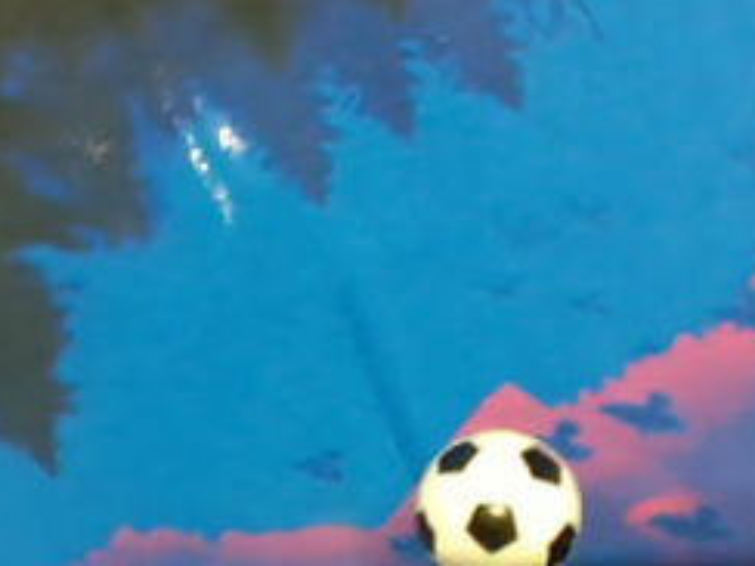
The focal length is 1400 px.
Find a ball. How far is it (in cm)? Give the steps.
Pixel: (496, 490)
Opposite edges: (416, 510), (580, 510)
Size in pixels = 580 − 416 = 164 px
Actual size ≈ 3.4 cm
Depth = focal length × actual size ÷ size in pixels = 1400 × 3.4 ÷ 164 = 29.0 cm
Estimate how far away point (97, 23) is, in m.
0.318
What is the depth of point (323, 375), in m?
0.322
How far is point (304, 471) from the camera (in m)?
0.324
